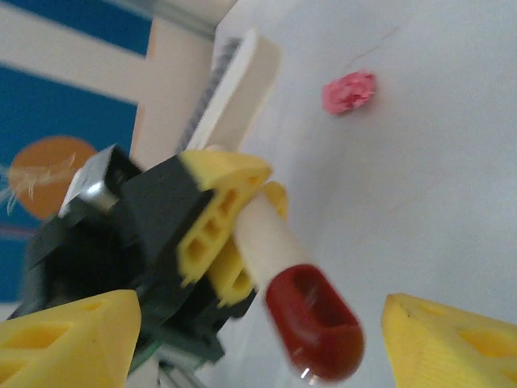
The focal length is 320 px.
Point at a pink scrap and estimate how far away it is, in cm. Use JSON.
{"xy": [347, 93], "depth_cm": 28.9}
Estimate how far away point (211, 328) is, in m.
0.15
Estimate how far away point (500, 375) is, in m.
0.06
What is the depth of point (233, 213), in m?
0.13
